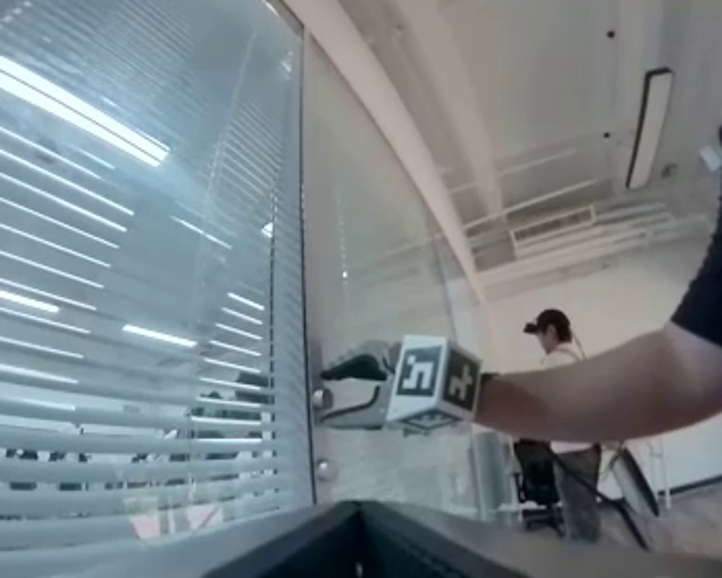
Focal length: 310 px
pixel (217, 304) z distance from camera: 35.0 centimetres.
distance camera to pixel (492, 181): 283.3 centimetres.
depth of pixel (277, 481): 32.1 centimetres.
